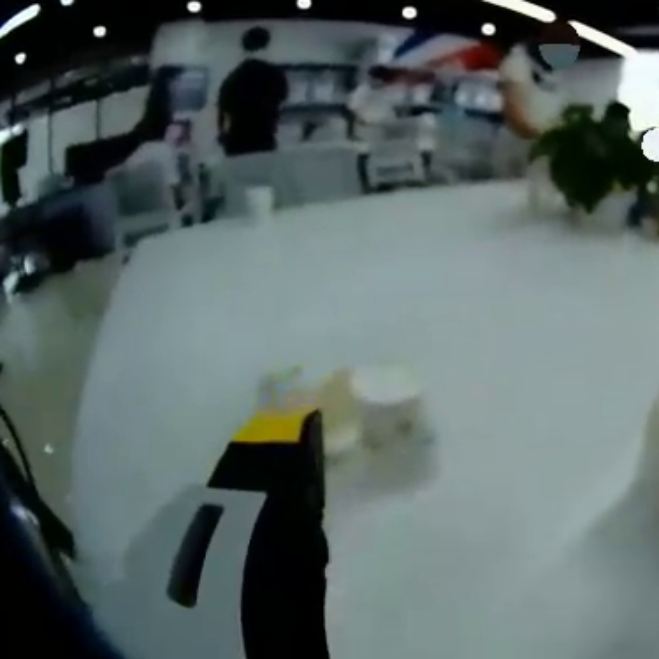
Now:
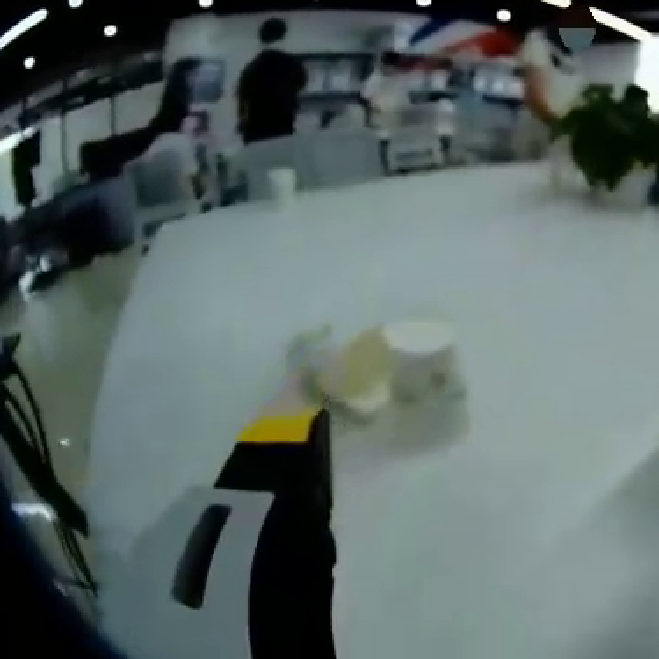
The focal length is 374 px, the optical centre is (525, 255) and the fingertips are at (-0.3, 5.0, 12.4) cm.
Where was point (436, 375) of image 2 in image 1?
[403, 423]
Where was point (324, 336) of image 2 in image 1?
[294, 376]
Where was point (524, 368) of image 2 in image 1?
[496, 407]
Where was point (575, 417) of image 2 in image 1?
[547, 458]
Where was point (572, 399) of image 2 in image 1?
[543, 439]
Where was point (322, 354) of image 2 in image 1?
[292, 393]
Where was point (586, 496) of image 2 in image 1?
[557, 536]
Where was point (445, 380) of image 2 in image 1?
[413, 427]
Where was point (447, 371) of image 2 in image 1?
[414, 419]
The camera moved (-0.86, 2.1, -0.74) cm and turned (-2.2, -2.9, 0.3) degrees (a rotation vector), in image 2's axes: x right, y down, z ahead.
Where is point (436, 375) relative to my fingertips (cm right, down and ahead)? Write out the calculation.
In image 1: (403, 423)
Lens distortion: too large to triangulate
Estimated depth ≈ 22.4 cm
Right of the camera ≈ -5.7 cm
Down from the camera ≈ 7.6 cm
Offset = (right, down, depth) − fingertips = (-5.7, 7.6, 22.4) − (-0.3, 5.0, 12.4) = (-5.4, 2.6, 10.0) cm
Between the fingers? no
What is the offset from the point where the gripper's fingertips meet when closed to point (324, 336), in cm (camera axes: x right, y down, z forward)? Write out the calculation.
In image 1: (294, 376)
Lens distortion: too large to triangulate
Estimated depth ≈ 24.2 cm
Right of the camera ≈ -14.9 cm
Down from the camera ≈ 6.0 cm
Offset = (right, down, depth) − fingertips = (-14.9, 6.0, 24.2) − (-0.3, 5.0, 12.4) = (-14.6, 1.0, 11.8) cm
Between the fingers? no
